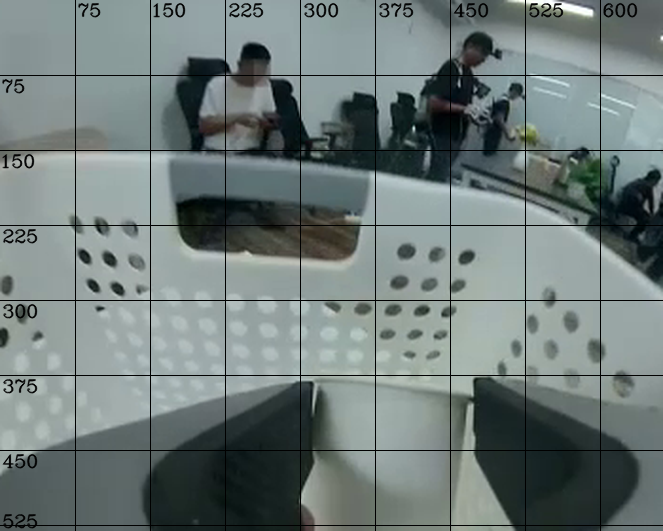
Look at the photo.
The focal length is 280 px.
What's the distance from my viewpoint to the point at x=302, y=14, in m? 2.19 meters
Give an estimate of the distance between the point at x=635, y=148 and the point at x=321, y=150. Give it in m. 4.87 meters
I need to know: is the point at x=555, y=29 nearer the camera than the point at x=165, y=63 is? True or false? false
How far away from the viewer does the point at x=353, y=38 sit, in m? 2.77 meters
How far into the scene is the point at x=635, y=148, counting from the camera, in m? 2.72 meters
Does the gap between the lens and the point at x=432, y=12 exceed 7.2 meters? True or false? false
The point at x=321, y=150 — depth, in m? 2.52 meters
